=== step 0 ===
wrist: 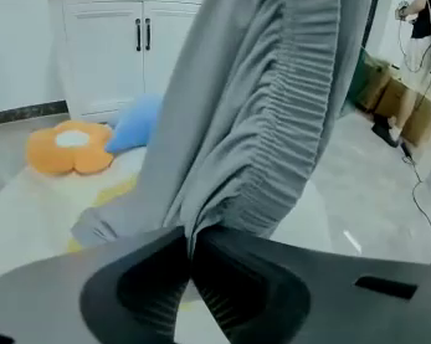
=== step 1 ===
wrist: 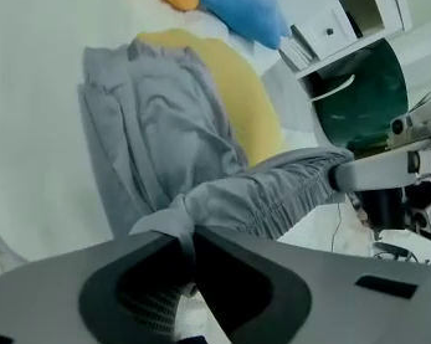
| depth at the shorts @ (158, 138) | 22 centimetres. |
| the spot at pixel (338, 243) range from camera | 121 centimetres. |
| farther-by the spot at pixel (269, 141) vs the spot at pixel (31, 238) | 23 centimetres. |
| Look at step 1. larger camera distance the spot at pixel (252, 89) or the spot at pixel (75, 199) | The spot at pixel (252, 89). |
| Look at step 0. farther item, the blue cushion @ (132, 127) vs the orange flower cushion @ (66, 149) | The blue cushion. |
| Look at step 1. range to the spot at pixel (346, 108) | 125 centimetres. |
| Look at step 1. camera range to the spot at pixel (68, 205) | 17 centimetres. |
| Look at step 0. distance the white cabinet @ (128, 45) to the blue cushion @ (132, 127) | 35 centimetres. |
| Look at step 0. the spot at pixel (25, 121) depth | 86 centimetres. |
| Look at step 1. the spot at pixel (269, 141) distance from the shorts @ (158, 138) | 24 centimetres. |
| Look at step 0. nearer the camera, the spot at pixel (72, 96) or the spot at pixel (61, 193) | The spot at pixel (61, 193). |
